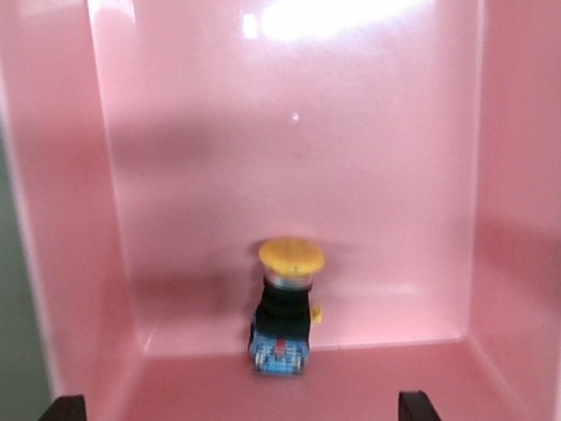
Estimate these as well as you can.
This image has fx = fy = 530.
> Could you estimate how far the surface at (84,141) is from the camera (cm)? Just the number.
28.1
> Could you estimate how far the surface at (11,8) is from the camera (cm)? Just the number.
21.5
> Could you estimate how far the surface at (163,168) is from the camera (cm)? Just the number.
31.5
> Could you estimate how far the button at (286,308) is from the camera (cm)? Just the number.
31.0
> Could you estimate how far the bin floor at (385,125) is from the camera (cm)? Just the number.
30.8
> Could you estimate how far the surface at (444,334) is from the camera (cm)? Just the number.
34.8
